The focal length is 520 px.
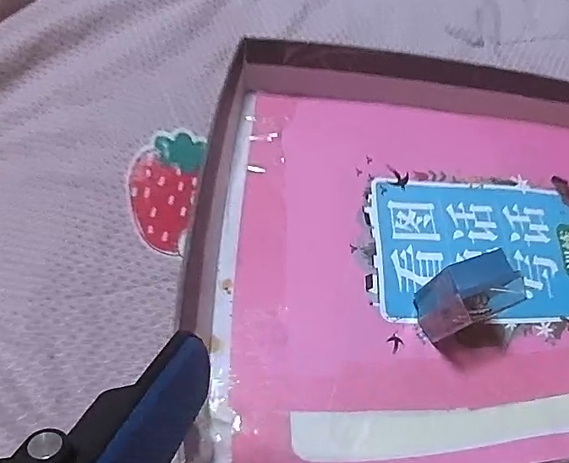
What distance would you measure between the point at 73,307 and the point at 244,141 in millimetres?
128

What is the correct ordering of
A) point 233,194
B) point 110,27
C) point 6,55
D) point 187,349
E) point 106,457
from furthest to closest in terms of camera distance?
1. point 110,27
2. point 6,55
3. point 233,194
4. point 187,349
5. point 106,457

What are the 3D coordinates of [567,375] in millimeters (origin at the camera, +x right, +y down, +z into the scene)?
(132, 72, 216)

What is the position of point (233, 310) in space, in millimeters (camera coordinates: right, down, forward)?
(-23, 35, 231)

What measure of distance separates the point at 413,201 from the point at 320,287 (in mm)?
73

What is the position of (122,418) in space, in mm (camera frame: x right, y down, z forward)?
(-30, 33, 86)

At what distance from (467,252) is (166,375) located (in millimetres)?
189

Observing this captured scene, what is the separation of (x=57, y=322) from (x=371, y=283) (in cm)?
14.8

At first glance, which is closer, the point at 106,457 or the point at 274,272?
the point at 106,457

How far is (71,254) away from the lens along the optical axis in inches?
9.39

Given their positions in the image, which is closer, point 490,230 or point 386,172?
point 490,230

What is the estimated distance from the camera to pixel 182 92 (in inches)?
11.83

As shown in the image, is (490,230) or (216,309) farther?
(490,230)

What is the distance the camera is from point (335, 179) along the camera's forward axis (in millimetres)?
275

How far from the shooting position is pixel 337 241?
0.25 metres

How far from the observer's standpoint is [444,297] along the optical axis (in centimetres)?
20.3

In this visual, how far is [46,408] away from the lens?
0.641 feet

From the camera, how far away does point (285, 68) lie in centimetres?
29.5

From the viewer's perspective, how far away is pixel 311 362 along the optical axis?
219 mm

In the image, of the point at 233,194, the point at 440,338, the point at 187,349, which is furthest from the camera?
the point at 233,194

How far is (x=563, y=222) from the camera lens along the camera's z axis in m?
0.26

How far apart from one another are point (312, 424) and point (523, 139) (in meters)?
0.22
